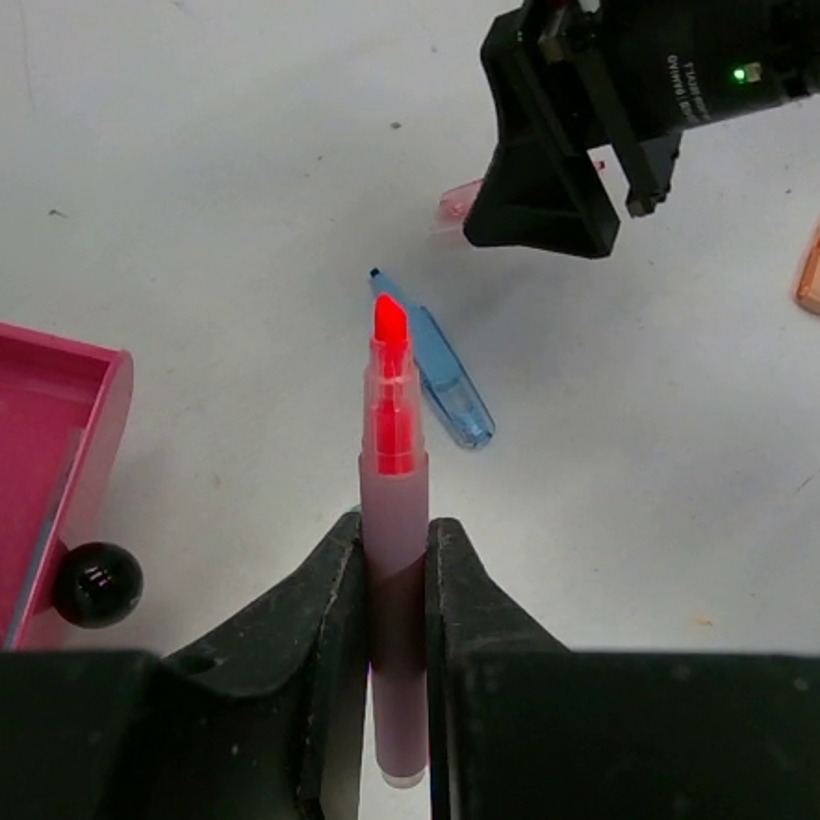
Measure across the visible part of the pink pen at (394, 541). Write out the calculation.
Physical size ≈ 1.0 cm
Endpoints: (362, 541), (425, 541)
Size in the image = 425 - 362 = 63 px
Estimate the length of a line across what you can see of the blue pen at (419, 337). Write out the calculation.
Physical size ≈ 11.4 cm
Endpoints: (383, 272), (481, 447)
Size in the image = √((481 - 383)² + (447 - 272)²) = 201 px
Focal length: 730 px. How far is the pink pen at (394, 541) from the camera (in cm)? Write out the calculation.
Distance = focal length × physical size / size in the image = 730 × 1.0 / 63 = 11.6 cm
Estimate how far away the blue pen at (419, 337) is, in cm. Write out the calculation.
Distance = focal length × physical size / size in the image = 730 × 11.4 / 201 = 41.4 cm
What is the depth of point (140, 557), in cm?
34.0
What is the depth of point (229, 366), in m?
0.381
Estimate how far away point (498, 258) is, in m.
0.431
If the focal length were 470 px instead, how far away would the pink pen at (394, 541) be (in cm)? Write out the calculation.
Distance = focal length × physical size / size in the image = 470 × 1.0 / 63 = 7.5 cm
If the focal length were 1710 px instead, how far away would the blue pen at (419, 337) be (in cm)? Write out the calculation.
Distance = focal length × physical size / size in the image = 1710 × 11.4 / 201 = 97.0 cm
